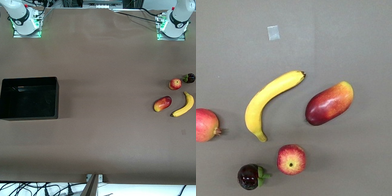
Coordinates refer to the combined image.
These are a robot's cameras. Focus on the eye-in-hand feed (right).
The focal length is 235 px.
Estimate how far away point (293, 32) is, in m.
0.524
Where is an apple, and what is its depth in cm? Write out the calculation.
Location: (291, 159)
Opposite edges: (291, 144), (291, 175)
Span in pixels = 175 - 144 = 31 px
Real span ~ 7.0 cm
Distance = focal length * real span / span in pixels = 235 * 7.0 / 31 = 53.1 cm
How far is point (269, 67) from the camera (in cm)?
54.5
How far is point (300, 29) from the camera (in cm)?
52.2
